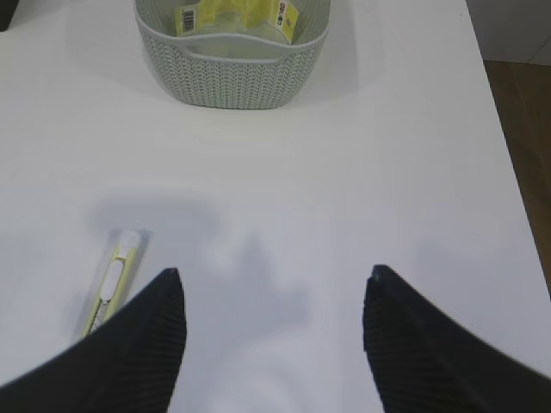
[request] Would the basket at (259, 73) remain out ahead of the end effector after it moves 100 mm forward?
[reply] Yep
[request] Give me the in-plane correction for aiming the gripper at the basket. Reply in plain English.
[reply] Shift it 6 mm to the left and 20 mm up.
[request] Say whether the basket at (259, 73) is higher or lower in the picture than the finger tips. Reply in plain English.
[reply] In the picture, the basket at (259, 73) appears higher than the finger tips.
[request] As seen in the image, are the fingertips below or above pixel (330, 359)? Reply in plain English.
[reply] In the image, the fingertips are above pixel (330, 359).
